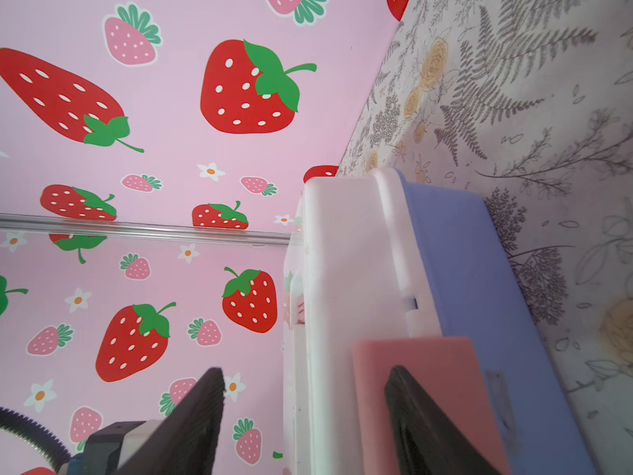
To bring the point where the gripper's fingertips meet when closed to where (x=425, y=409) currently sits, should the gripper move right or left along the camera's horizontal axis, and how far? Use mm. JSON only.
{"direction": "right", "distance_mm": 34}

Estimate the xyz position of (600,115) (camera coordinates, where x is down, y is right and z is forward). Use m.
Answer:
(-0.054, 0.133, 0.130)

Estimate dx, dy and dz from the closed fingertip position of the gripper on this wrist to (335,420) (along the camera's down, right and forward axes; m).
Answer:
(0.023, 0.013, 0.017)

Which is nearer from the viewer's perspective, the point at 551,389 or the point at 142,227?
the point at 551,389

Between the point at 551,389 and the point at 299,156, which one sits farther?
the point at 299,156

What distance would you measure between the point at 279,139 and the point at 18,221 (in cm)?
82.8

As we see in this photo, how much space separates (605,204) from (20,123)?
2.659ft

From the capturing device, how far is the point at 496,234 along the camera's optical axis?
177mm

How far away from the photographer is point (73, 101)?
0.45 metres

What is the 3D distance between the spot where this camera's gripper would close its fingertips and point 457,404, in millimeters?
59

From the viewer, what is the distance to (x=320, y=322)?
128 millimetres

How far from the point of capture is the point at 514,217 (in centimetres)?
17.0

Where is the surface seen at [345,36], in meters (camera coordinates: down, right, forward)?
(-0.270, 0.041, 0.377)

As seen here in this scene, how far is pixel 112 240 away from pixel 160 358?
1.214 feet

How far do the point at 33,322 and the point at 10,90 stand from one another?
545mm

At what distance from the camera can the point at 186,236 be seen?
83.1cm

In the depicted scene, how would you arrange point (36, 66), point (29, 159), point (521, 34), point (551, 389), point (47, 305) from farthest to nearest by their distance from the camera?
point (47, 305) > point (29, 159) > point (36, 66) > point (521, 34) > point (551, 389)

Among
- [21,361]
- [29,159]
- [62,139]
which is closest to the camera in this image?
[62,139]

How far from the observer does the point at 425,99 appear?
0.27 metres

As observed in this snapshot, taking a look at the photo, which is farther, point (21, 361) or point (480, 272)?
point (21, 361)

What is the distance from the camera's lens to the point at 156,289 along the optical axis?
2.503ft

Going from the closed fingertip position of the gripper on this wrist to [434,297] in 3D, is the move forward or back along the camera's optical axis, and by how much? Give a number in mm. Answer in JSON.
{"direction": "forward", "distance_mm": 42}

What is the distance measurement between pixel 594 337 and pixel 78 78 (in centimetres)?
66.0

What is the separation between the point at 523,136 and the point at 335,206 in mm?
122

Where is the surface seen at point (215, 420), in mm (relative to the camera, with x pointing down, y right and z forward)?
(56, -33, 87)

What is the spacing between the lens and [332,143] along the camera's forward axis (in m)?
0.56

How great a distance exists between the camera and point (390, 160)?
0.33 metres
